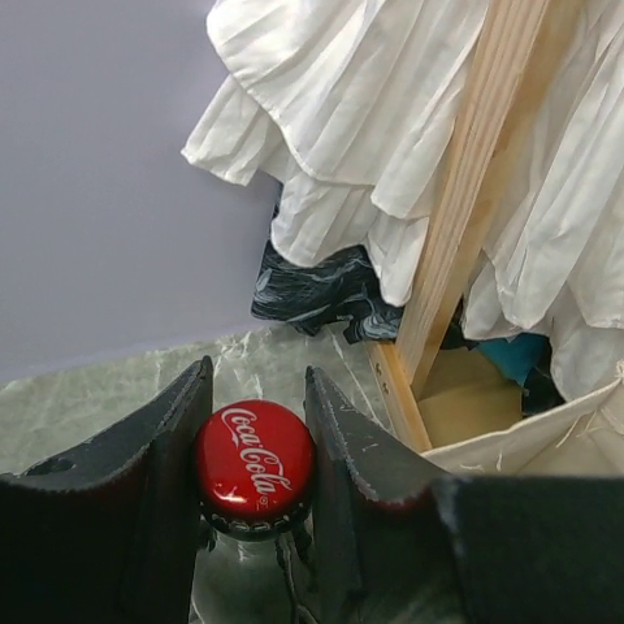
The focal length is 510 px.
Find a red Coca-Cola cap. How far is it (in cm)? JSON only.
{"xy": [255, 449], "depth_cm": 10.8}
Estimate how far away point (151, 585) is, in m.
0.066
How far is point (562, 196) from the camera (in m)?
0.259
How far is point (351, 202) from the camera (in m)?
0.381
